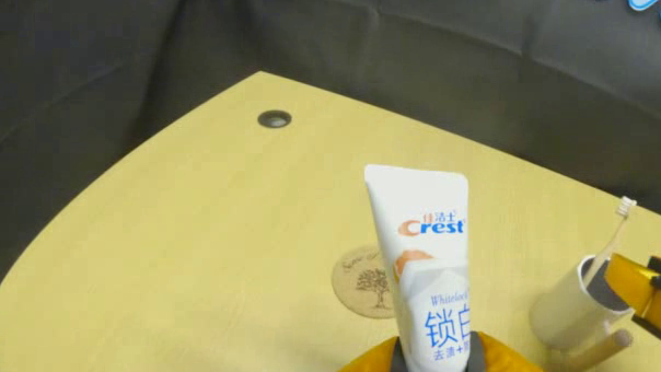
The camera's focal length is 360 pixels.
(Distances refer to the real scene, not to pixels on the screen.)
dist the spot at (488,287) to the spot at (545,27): 56.1 cm
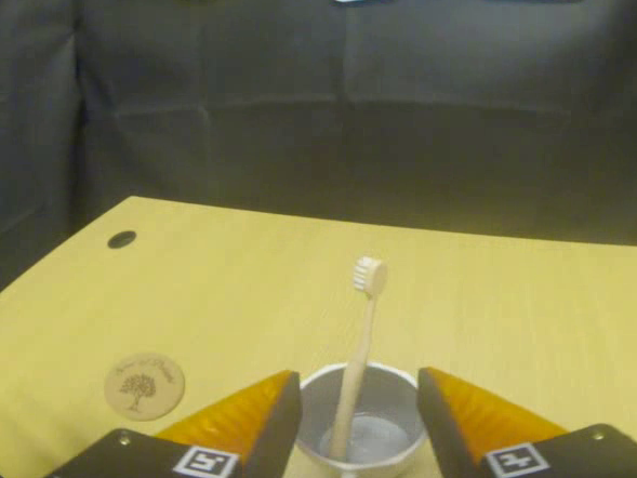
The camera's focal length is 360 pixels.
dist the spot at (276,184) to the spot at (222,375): 40.5 cm
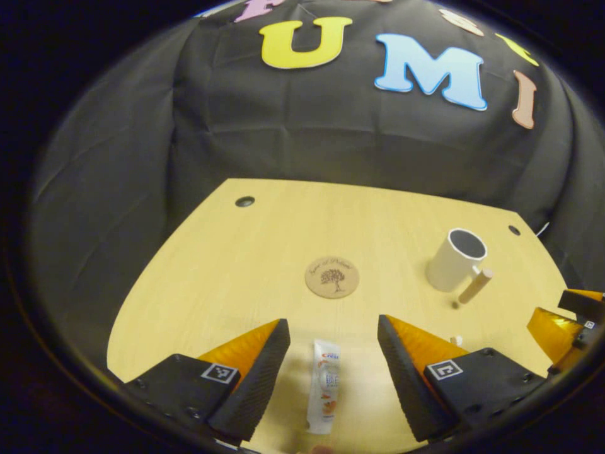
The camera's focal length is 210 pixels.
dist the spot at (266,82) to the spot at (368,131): 45.3 cm
